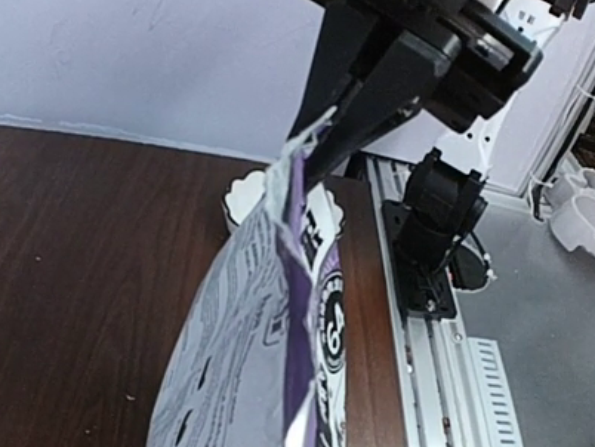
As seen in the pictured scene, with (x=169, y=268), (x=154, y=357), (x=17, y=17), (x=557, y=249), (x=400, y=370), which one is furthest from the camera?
(x=557, y=249)

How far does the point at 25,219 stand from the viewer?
52.1 centimetres

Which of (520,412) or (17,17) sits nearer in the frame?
(520,412)

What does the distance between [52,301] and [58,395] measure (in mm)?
108

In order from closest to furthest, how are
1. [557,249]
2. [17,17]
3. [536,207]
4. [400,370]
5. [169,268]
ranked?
[400,370] < [169,268] < [17,17] < [557,249] < [536,207]

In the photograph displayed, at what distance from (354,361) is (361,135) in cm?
33.4

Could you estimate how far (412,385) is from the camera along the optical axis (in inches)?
18.29

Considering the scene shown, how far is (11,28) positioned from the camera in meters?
0.619

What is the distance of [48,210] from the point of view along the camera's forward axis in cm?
53.9

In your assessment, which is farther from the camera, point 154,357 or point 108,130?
point 108,130

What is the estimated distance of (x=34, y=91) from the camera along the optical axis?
682mm

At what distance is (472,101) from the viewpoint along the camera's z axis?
0.688 feet

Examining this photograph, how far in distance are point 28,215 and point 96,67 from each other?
260 millimetres

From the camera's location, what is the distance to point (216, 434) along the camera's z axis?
0.148 metres

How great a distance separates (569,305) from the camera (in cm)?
60.6

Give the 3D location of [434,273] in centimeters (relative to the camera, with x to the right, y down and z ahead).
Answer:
(16.4, 5.8, 58.0)

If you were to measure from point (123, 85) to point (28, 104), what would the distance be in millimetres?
166

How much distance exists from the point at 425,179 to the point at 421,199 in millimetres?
22

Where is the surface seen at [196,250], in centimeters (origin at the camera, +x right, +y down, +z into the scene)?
(-11.2, 3.0, 54.4)

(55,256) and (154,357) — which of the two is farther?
(55,256)

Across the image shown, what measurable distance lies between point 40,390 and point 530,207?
29.24 inches

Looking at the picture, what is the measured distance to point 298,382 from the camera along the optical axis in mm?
94

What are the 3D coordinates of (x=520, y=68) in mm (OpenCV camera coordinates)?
(88, -63, 180)
